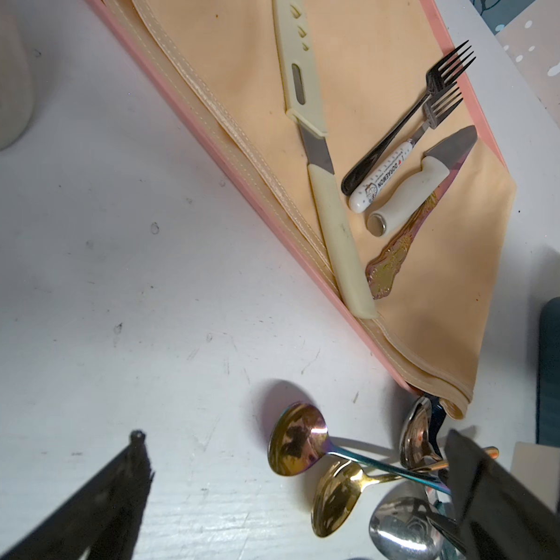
Fingertips to the spoon @ x=302, y=444: how far? A rough figure will do. -> 0.09 meters
